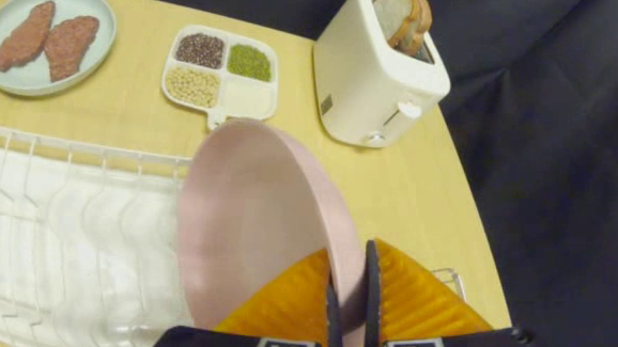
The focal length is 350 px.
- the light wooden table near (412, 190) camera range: 54 cm
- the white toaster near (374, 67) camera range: 40 cm
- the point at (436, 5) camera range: 63 cm
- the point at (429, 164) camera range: 59 cm
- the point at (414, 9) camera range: 38 cm
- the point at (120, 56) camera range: 42 cm
